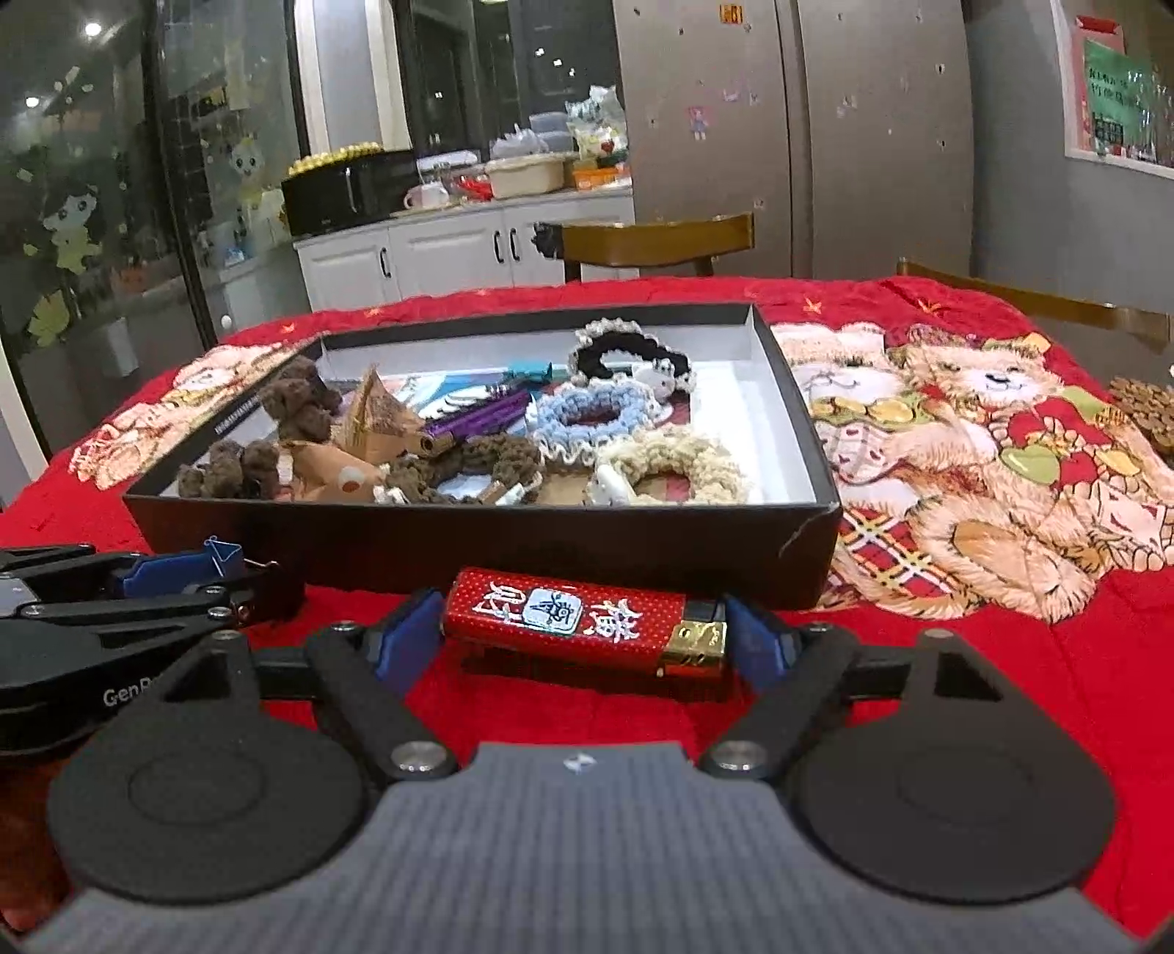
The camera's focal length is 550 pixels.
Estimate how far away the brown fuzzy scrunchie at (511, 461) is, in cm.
22.7
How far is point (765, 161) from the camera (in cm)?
112.4
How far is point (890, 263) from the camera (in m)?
1.169
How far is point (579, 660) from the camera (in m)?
0.136
